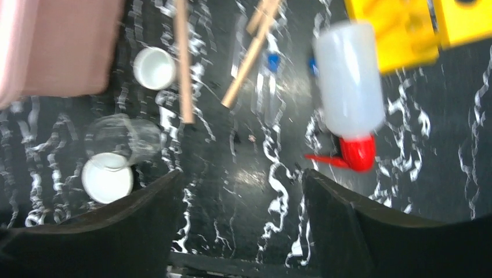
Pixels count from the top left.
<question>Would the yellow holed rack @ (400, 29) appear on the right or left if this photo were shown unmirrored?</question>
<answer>right</answer>
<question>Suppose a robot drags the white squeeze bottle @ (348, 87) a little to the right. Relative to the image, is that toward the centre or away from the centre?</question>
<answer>away from the centre</answer>
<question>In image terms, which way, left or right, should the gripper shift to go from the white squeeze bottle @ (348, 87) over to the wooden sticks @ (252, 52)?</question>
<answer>left</answer>
